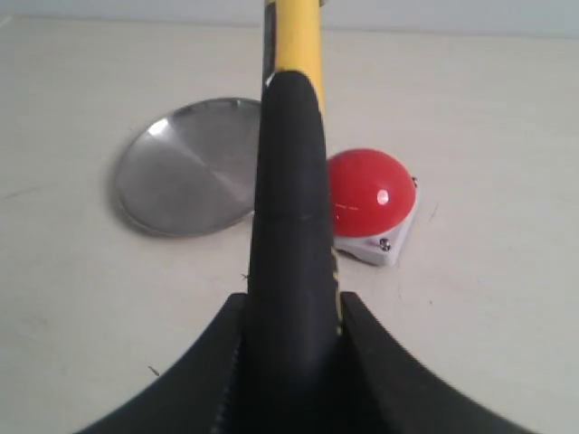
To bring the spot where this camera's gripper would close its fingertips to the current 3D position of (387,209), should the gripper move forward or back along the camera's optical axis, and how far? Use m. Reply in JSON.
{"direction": "forward", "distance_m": 0.233}

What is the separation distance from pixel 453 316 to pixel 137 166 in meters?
0.357

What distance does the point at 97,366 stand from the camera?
1.222 feet

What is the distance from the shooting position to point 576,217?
376 mm

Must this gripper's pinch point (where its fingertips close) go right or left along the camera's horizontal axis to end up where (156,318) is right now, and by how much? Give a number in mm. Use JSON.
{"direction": "left", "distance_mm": 116}

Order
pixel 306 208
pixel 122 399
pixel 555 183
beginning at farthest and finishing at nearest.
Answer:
1. pixel 555 183
2. pixel 122 399
3. pixel 306 208

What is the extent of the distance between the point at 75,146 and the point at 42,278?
19.4 cm

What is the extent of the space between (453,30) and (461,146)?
19.5 cm

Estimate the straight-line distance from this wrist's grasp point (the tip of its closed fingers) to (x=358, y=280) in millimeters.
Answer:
265

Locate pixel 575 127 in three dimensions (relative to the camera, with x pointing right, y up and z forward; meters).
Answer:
(0.278, 0.070, 0.436)

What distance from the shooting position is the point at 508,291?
34.7cm

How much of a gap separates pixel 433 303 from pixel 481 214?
98 millimetres

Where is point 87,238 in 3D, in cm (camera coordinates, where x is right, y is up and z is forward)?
(-20.8, -4.0, 46.5)

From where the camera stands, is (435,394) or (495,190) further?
(495,190)

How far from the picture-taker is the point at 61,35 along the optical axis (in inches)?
30.01

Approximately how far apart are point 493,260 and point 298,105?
307 mm

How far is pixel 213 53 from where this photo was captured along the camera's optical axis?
2.100 ft

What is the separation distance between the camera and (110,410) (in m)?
0.347

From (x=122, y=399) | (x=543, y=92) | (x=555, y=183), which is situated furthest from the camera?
(x=543, y=92)

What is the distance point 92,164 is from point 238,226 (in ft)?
0.731

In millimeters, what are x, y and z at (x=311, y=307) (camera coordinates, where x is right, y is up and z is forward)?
(5, -22, 89)

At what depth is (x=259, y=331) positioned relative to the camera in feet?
0.293

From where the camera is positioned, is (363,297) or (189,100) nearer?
(363,297)

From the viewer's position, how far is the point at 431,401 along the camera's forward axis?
6.8 centimetres

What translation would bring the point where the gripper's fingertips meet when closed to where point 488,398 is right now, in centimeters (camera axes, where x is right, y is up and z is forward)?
(13.4, -10.0, 18.4)

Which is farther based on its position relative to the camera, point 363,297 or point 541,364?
point 363,297

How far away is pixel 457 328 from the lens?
0.337 meters
